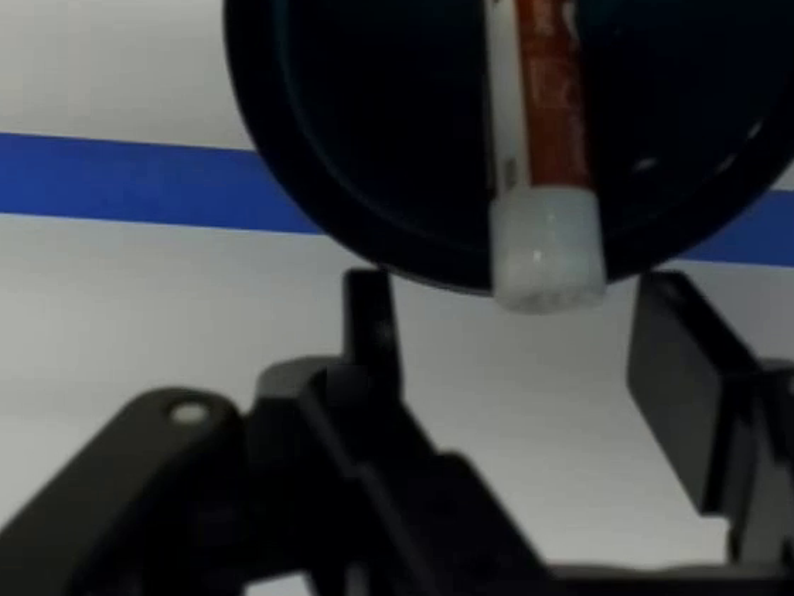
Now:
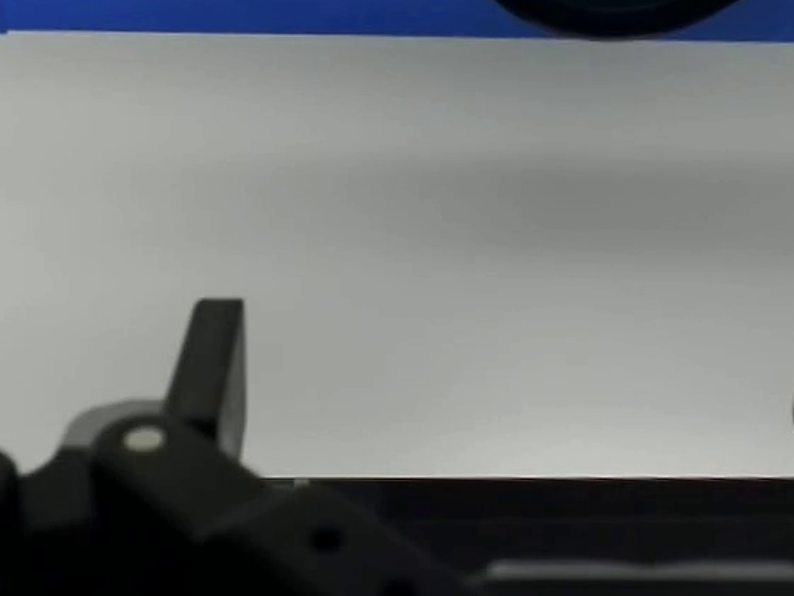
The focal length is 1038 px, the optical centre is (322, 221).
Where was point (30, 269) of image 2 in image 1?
out of view
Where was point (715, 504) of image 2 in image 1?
out of view
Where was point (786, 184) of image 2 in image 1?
hidden
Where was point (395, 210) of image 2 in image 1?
hidden
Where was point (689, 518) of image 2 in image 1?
out of view
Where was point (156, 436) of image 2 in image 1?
on the gripper
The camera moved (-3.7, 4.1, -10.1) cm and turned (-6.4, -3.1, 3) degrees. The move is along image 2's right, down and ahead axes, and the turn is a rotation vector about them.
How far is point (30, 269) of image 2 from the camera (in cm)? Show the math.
Match in image 1: out of view, so can't triangulate
Depth ≈ 44.0 cm
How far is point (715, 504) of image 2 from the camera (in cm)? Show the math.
Match in image 1: out of view, so can't triangulate
Depth ≈ 51.9 cm
